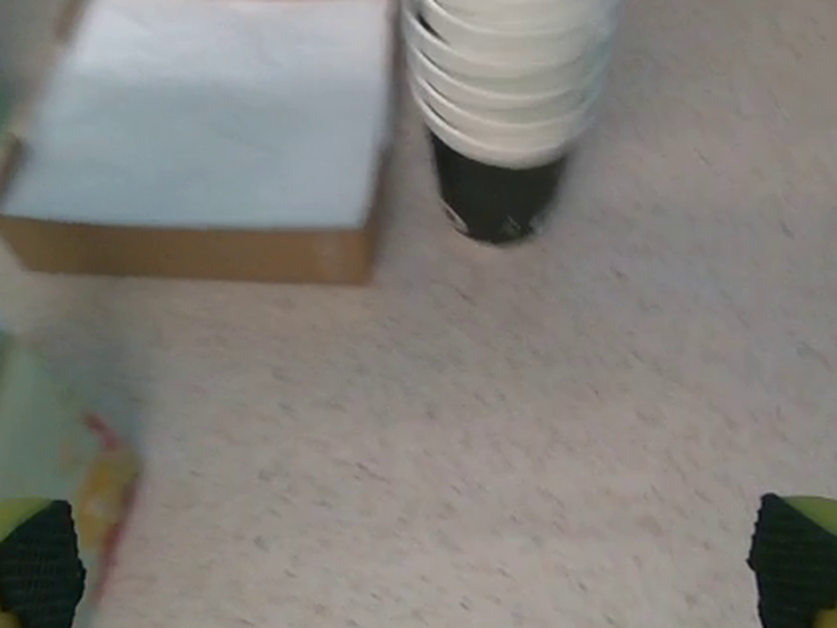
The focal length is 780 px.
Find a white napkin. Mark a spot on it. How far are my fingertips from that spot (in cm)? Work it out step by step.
Where the fingertips would meet: at (413, 537), depth ≈ 9.3 cm
White napkin: at (196, 108), depth ≈ 46.4 cm
Ahead = object depth - fingertip depth = 46.4 - 9.3 = 37.1 cm
Right of the fingertips ≈ -12.4 cm
Down from the fingertips ≈ -11.7 cm
Total distance = √(ahead² + right² + down²) = √(37.1² + (-12.4)² + (-11.7)²) = 40.8 cm
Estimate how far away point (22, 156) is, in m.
0.445
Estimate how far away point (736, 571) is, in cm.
34.7
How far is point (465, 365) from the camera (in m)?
0.410
